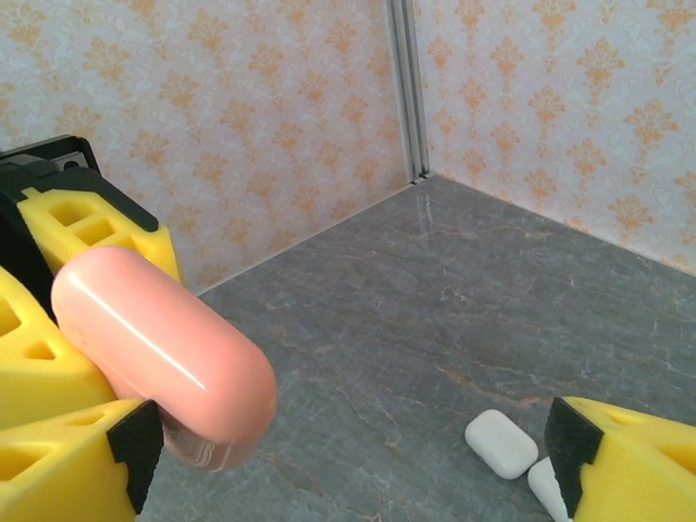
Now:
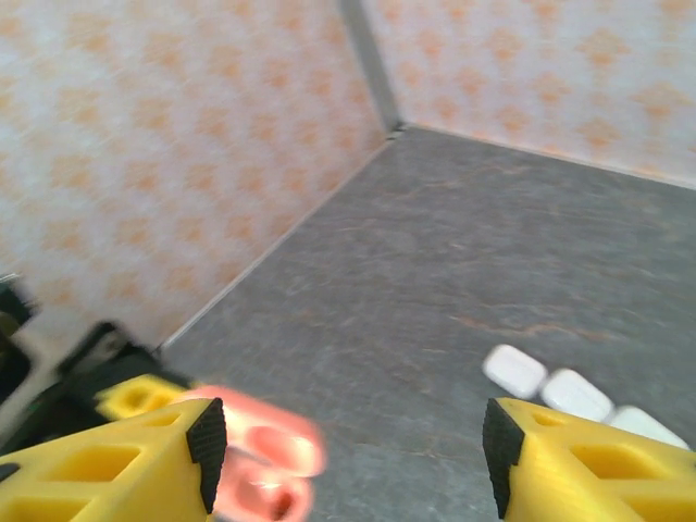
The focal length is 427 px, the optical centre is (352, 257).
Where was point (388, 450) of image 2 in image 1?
[332, 504]
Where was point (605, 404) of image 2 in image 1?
hidden
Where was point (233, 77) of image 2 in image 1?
[270, 79]
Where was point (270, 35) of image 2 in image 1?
[318, 49]
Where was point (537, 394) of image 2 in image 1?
[525, 475]
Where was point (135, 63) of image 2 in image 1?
[177, 37]
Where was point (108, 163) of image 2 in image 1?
[120, 126]
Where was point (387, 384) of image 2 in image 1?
[350, 426]
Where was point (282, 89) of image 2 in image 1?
[316, 105]
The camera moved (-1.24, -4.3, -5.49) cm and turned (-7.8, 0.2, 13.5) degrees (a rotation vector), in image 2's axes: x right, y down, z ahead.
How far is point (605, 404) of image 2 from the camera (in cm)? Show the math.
Match in image 1: hidden, so can't triangulate
Depth by eye ~ 39.4 cm
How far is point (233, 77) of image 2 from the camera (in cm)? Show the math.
Match in image 1: (270, 79)
Lens distortion: small
Corrected for the turn = (270, 79) rotated by (7.8, -0.2, -13.5) degrees = (214, 33)
Shift in y = 33 - 77 = -44 px
Pixels from centre = 33 - 257 = -224 px
Depth = (focal length * move down - pixels from centre * move ahead) / shift = (427 * (-4.3) - (-224) * (-5.49)) / (-44) = (-1836.1 - 1229.76) / (-44) = -3065.86 / (-44) = 69.7 cm
